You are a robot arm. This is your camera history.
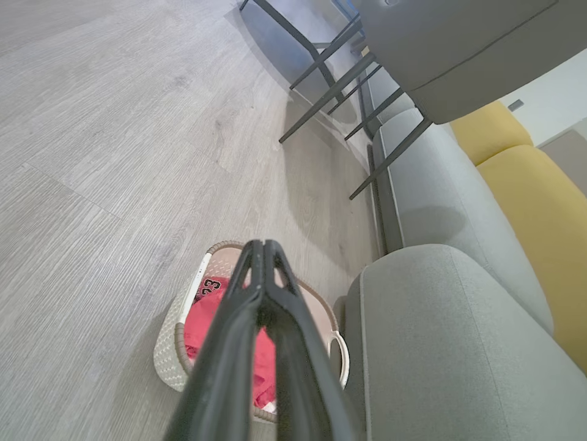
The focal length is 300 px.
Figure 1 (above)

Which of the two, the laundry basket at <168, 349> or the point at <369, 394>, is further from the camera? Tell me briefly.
The point at <369, 394> is deeper.

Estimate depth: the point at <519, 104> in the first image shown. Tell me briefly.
2.318m from the camera.

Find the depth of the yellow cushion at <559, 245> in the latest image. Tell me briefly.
1.385m, roughly.

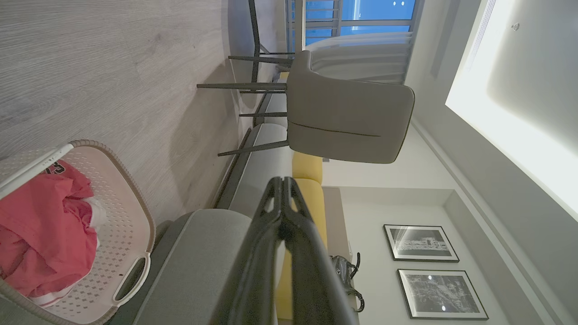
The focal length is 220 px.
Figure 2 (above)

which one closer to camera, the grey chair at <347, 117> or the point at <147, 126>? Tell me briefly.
It's the point at <147, 126>.

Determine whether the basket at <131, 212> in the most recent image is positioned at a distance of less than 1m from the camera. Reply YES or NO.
YES

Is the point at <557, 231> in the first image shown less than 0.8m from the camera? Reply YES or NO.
NO

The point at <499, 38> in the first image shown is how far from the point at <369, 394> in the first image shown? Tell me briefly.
Close to 0.901m.

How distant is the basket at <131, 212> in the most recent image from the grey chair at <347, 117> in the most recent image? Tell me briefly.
Around 0.825m, point to point.

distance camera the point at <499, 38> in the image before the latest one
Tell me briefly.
Estimated at 0.764m.

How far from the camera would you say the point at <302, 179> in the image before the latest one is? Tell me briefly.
Close to 1.060m.

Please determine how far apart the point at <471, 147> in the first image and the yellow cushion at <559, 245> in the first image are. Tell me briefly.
approx 0.848m

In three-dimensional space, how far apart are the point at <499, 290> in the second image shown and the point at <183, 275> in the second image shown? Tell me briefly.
Somewhere around 2.456m.

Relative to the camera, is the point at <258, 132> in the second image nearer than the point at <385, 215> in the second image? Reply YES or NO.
YES

